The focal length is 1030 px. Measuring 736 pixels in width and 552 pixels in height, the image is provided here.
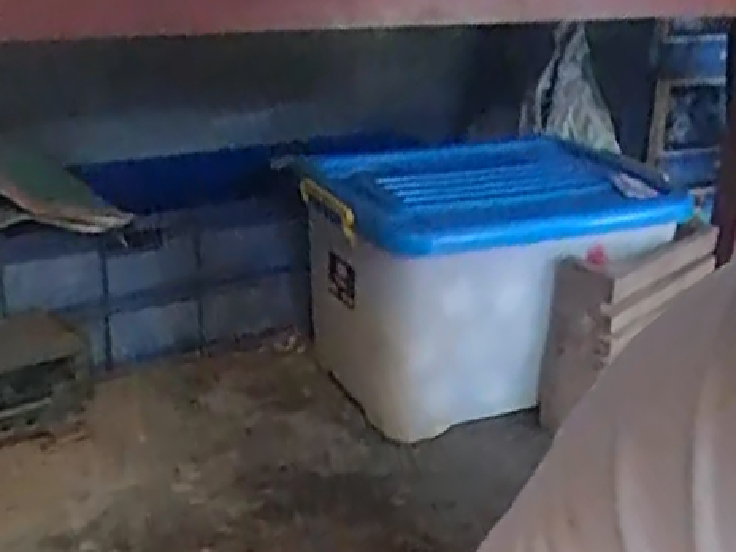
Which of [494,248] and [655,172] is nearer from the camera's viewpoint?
[494,248]

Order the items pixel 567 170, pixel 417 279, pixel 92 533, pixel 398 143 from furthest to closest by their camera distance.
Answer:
pixel 398 143 → pixel 567 170 → pixel 417 279 → pixel 92 533

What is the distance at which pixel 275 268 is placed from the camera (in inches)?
70.79

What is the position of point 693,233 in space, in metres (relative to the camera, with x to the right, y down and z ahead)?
(0.503, -0.065, 1.593)

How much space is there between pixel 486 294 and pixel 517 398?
185mm

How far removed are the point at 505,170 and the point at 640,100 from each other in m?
0.309

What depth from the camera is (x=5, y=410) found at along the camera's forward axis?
1462mm

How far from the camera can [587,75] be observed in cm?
180.2

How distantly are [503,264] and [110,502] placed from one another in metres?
0.635

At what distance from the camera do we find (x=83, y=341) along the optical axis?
5.120ft

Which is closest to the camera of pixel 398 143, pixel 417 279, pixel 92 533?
pixel 92 533

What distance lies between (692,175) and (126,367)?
3.251 feet

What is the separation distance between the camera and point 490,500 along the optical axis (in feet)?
4.647

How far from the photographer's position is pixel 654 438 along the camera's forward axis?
227 millimetres

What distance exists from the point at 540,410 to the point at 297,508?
16.22 inches

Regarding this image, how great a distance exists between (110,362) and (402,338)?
1.500 ft

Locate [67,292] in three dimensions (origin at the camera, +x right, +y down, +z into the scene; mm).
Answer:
(-459, 25, 1572)

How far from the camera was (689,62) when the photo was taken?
1797 mm

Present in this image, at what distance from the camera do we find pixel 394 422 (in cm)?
155.2

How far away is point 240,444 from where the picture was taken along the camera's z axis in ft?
5.049

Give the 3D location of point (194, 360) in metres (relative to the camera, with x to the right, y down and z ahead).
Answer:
(-0.284, 0.139, 1.685)

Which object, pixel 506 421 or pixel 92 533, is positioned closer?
pixel 92 533

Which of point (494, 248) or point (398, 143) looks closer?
point (494, 248)
